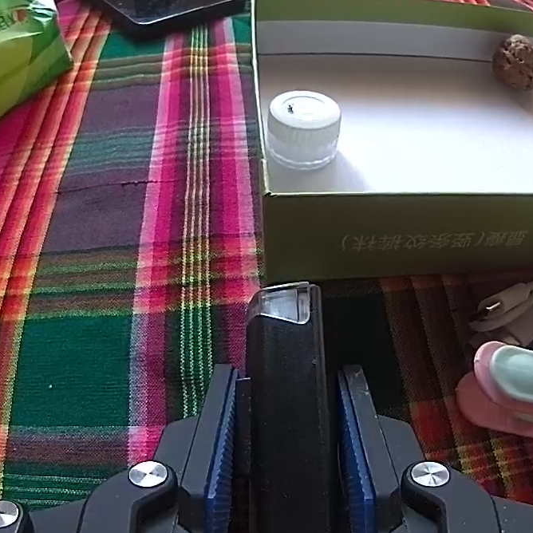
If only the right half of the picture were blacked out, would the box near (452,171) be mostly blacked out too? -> Yes.
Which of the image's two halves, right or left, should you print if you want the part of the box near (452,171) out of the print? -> Left.
